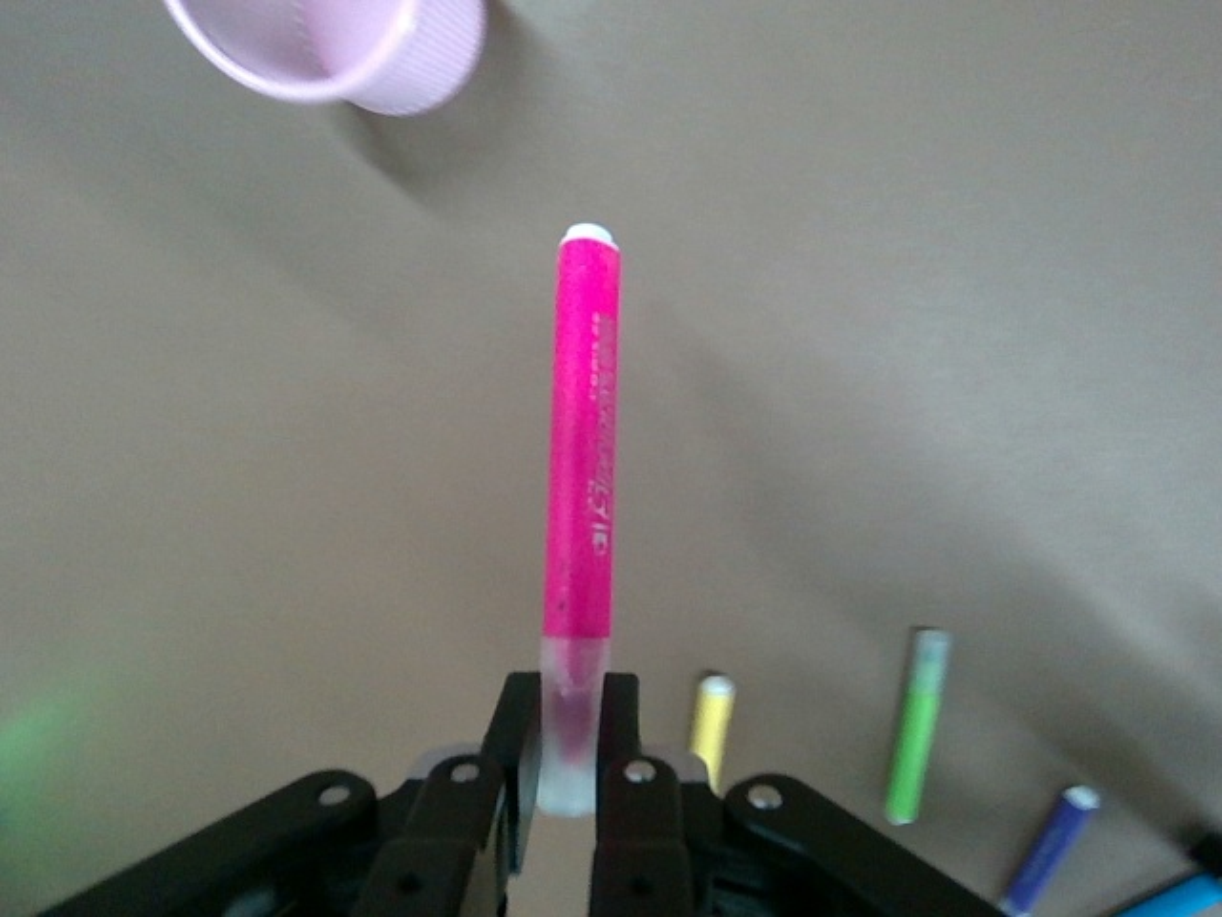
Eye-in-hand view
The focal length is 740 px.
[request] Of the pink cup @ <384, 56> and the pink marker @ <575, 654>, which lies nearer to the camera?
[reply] Of the two, the pink cup @ <384, 56> and the pink marker @ <575, 654>, the one nearest the camera is the pink marker.
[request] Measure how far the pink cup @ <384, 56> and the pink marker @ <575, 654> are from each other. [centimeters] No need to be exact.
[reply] Between the pink cup @ <384, 56> and the pink marker @ <575, 654>, the distance is 20 cm.
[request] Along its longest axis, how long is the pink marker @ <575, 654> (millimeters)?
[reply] At full length, the pink marker @ <575, 654> measures close to 130 mm.
